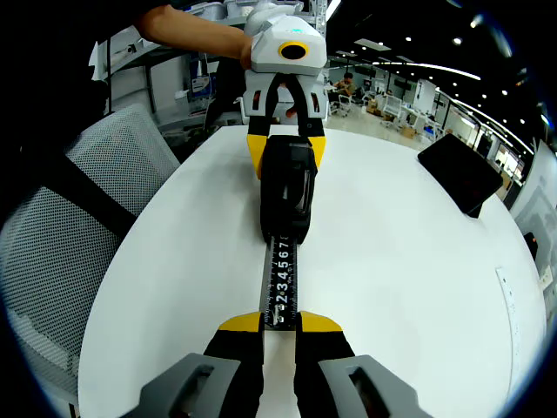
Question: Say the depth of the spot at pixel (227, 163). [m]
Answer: around 0.292 m

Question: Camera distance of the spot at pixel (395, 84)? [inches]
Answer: around 136.6 in

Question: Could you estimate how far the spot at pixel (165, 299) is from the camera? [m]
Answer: around 0.128 m

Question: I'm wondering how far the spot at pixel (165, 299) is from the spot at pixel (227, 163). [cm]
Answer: around 23.3 cm

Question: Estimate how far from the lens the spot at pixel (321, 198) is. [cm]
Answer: around 23.0 cm

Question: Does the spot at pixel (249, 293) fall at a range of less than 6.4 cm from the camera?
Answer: nope

